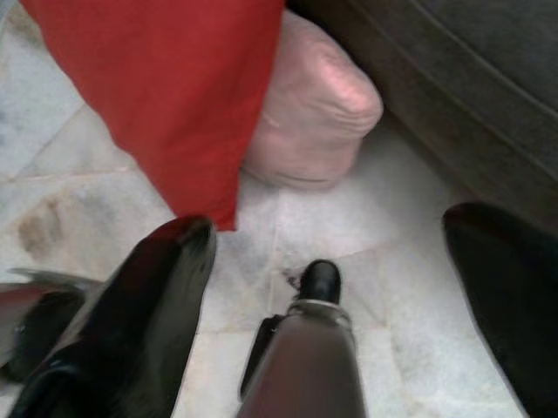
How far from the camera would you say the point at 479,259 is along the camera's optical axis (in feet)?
0.28

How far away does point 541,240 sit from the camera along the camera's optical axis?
0.07 m

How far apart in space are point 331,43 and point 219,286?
47.2 cm

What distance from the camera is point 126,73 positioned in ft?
0.90

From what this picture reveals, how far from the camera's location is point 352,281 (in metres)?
0.62

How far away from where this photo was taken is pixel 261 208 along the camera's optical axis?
2.092 feet

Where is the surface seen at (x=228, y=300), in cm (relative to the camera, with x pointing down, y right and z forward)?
(17.7, -8.9, 64.6)

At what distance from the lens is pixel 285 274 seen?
0.63 metres

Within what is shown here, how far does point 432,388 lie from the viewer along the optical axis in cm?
60.0

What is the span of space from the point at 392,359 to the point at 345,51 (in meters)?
0.52

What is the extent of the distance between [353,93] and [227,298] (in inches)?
18.01

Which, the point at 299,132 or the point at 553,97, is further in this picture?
the point at 299,132

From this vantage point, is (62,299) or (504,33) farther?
(62,299)

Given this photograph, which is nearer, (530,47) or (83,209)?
(530,47)

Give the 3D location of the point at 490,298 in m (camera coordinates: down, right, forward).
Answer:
(0.022, 0.049, 0.081)

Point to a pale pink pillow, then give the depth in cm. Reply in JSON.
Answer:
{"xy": [309, 104], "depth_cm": 31.8}

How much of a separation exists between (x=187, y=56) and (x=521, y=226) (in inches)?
8.46

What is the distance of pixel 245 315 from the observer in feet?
2.11
